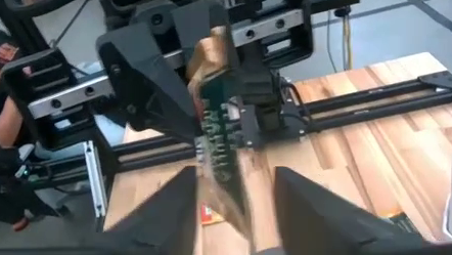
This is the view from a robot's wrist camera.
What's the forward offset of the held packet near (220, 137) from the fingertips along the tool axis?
1.6 centimetres

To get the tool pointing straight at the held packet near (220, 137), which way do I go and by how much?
Left: 0.6 centimetres and up: 0.9 centimetres

